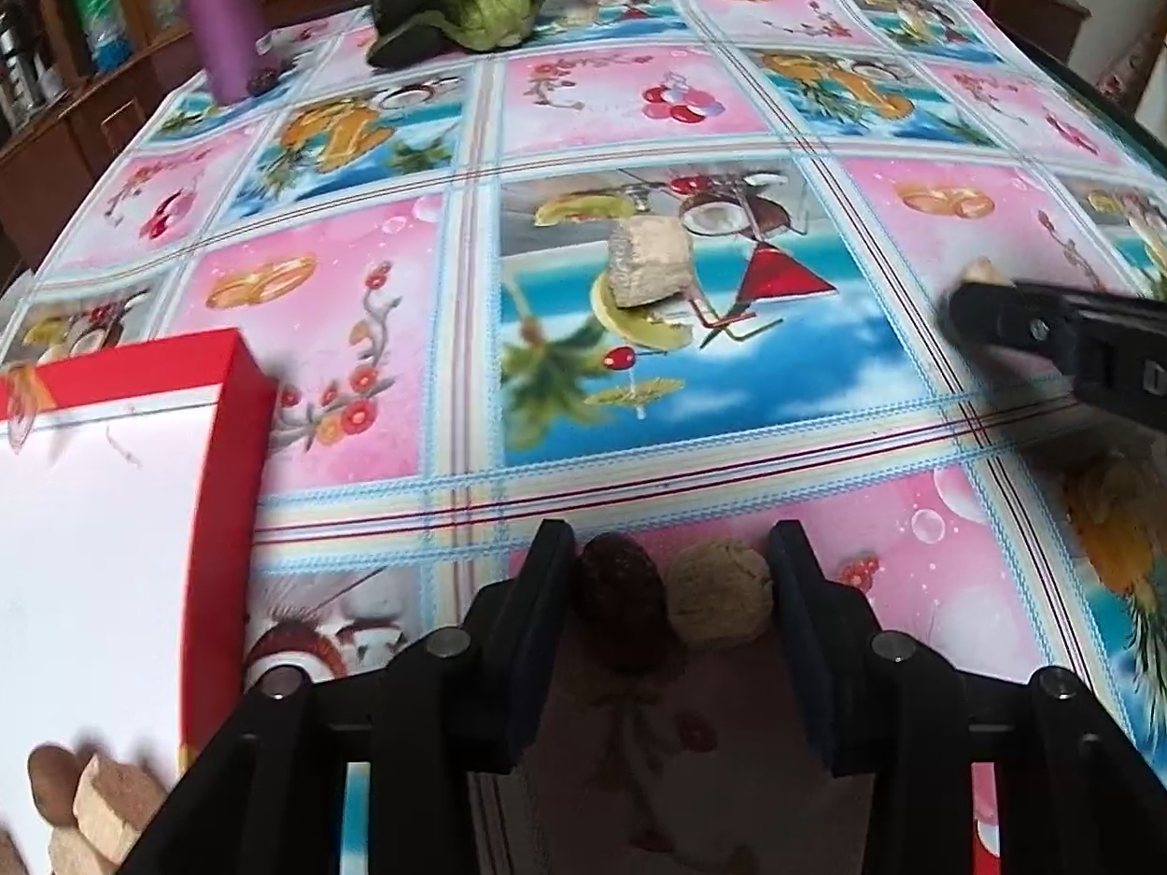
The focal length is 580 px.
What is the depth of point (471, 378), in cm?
15.5
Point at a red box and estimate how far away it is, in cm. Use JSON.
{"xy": [245, 432], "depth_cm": 12.4}
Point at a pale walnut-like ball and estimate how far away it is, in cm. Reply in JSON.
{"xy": [721, 596], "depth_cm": 10.6}
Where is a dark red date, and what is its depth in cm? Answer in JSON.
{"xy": [620, 600], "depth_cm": 10.6}
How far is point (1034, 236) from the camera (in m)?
0.213
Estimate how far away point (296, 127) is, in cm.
25.5
